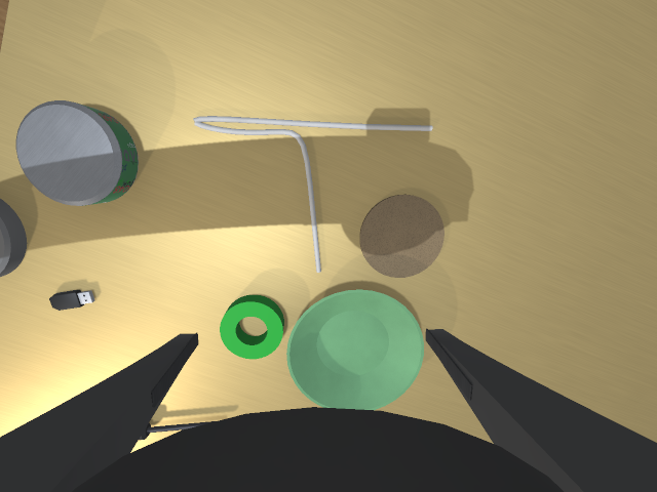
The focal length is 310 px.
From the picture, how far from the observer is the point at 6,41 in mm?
256

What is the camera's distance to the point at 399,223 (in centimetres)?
31.4

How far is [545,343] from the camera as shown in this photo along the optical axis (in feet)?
1.19

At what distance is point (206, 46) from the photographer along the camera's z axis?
0.883 feet

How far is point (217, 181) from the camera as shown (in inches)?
11.63

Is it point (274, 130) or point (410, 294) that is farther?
point (410, 294)

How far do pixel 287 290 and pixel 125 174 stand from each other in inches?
7.23

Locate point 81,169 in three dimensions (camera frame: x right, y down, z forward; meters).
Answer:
(-0.207, -0.064, 0.251)

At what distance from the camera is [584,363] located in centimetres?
37.1

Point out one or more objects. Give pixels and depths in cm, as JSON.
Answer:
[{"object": "plate", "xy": [355, 351], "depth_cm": 34.2}, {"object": "can", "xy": [76, 153], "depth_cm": 24.8}, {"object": "coaster", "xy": [401, 236], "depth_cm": 31.7}, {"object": "USB stick", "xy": [71, 299], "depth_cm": 30.2}]

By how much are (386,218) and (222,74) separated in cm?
20.2

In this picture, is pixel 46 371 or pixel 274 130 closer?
pixel 274 130

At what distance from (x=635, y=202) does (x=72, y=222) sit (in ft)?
1.85

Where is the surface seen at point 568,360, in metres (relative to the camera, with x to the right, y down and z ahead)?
(0.273, 0.132, 0.369)

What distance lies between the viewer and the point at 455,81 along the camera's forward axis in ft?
0.96

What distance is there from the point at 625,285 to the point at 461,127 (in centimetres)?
25.6

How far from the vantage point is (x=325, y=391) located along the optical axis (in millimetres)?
338
